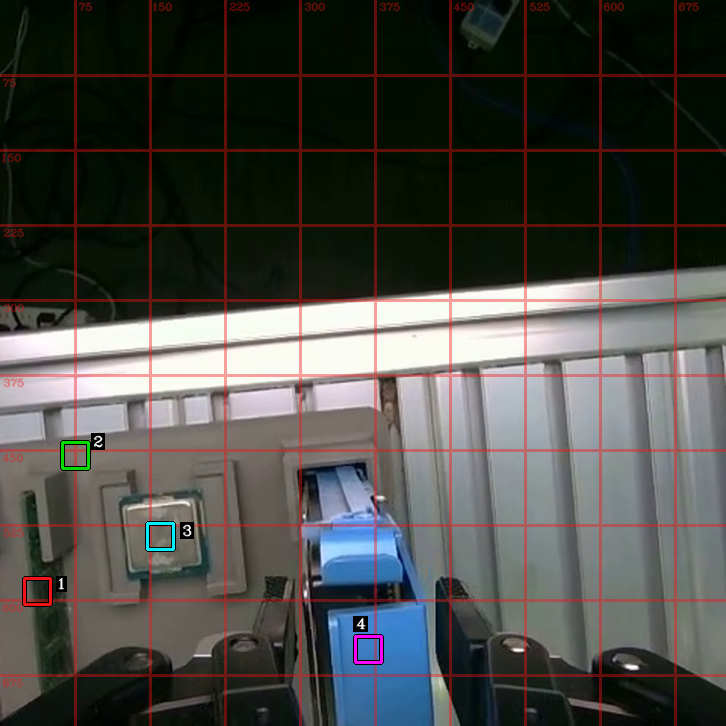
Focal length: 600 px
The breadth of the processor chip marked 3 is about 1.4 in.
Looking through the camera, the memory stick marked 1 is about 9.8 in away.
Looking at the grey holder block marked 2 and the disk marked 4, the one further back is the grey holder block.
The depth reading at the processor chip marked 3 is 10.3 in.
